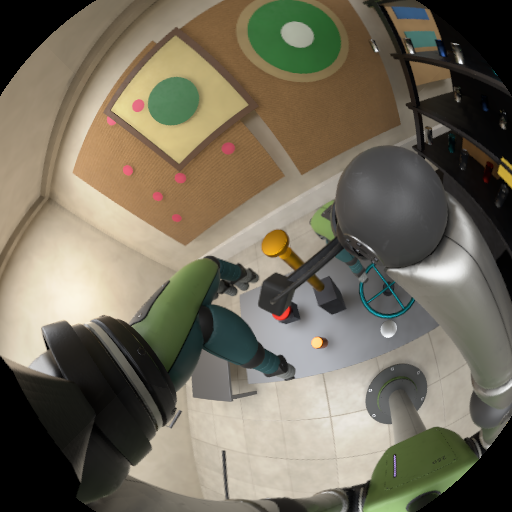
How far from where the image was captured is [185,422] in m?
1.743

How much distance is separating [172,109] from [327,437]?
309.0 centimetres

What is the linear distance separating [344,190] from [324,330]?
0.864 meters

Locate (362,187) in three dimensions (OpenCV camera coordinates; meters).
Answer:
(0.049, -0.032, 0.070)

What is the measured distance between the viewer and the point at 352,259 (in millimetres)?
222

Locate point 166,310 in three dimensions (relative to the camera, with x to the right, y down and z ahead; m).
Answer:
(-0.043, 0.026, 0.077)

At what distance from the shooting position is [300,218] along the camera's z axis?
2310 mm

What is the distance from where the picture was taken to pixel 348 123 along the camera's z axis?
49.71 inches

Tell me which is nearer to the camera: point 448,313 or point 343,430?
point 448,313

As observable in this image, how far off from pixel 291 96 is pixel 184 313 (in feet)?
5.616

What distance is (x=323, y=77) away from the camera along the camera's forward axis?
90.9 centimetres

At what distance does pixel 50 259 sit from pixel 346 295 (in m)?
3.087

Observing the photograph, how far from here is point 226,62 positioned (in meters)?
0.797

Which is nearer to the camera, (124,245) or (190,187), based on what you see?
(190,187)

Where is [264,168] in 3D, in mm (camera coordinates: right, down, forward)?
(84, -861, 1649)

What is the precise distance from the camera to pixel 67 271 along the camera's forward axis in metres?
1.429

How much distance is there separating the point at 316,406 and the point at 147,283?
280.0 cm

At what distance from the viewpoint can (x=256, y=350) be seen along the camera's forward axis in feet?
0.354

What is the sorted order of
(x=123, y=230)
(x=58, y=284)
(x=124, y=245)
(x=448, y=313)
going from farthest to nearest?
(x=124, y=245) > (x=123, y=230) > (x=58, y=284) > (x=448, y=313)

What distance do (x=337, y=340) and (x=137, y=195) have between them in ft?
7.176

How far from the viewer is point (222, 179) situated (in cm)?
169.2

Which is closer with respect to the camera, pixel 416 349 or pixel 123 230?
pixel 416 349

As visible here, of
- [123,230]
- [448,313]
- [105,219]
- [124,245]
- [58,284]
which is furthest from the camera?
[124,245]
